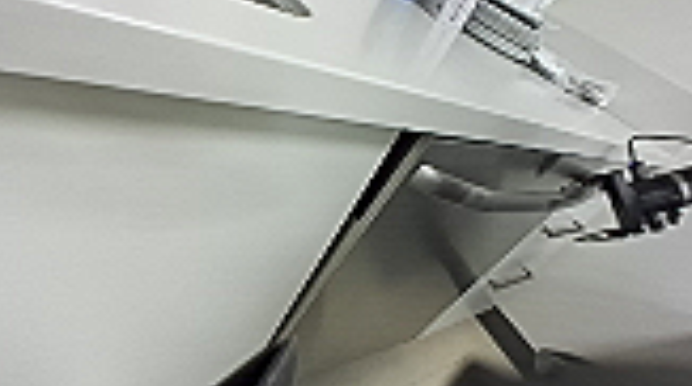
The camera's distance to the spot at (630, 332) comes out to 119.2 cm.
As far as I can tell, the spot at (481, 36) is 99.8 cm from the camera.
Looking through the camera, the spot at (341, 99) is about 28.9 cm away.
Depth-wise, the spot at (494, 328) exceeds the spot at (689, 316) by 41.3 cm.
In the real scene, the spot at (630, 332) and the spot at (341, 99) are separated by 136.3 cm, point to point.
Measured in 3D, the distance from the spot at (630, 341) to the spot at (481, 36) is 103.9 cm.
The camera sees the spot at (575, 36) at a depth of 127.6 cm.
